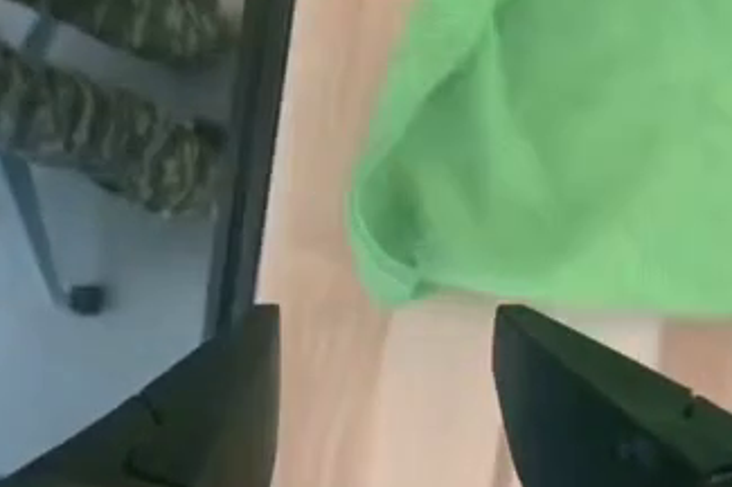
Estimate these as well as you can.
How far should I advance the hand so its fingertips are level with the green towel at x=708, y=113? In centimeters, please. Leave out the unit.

12.2

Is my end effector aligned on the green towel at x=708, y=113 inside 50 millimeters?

No.

